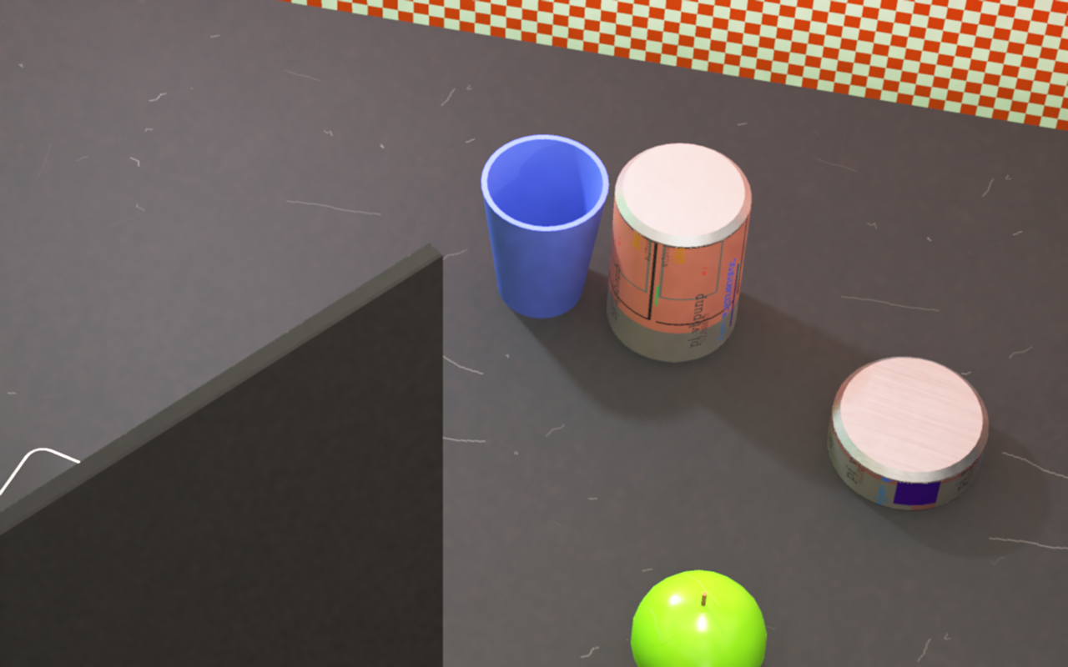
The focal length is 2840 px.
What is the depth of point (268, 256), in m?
1.642
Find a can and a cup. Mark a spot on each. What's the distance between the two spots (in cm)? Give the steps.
Can: at (907, 433), depth ≈ 153.2 cm
Cup: at (543, 198), depth ≈ 161.5 cm
Difference in the image plane ≈ 23.6 cm
Depth difference = 161.5 − 153.2 = 8.3 cm
Straight-line distance = √(difference in the image plane² + depth difference²) = √(23.6² + 8.3²) = 25.0 cm
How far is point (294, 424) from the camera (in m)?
1.050
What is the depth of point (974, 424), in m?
1.537
